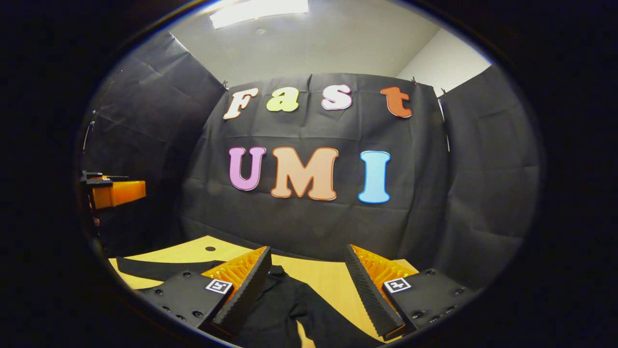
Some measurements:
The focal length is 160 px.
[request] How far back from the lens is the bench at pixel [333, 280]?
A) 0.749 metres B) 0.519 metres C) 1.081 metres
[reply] B
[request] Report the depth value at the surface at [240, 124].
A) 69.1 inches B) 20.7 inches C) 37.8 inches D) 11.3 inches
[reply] C
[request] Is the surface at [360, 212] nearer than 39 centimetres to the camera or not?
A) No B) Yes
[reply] A
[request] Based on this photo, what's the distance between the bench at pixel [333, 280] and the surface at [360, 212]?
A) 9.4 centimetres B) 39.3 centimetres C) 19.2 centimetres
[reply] B
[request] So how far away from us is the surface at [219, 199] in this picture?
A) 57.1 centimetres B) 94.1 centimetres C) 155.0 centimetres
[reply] B
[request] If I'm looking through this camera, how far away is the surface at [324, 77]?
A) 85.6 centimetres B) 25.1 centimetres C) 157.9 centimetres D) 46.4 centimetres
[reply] A
